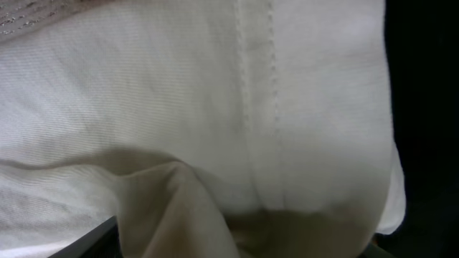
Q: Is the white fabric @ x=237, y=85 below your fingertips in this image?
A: No.
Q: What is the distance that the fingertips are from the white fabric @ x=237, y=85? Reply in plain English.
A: The separation between the fingertips and the white fabric @ x=237, y=85 measures 2.1 in.
